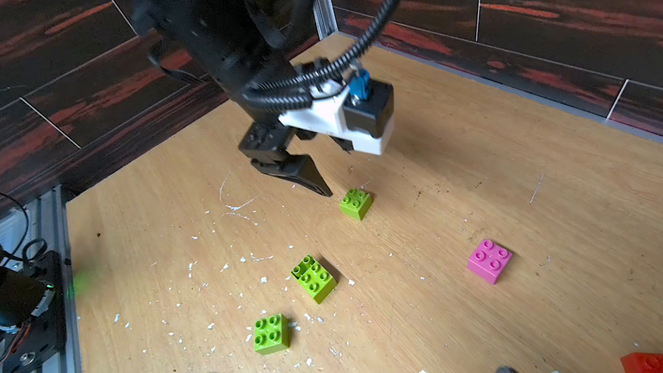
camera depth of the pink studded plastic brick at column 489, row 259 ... 12 inches
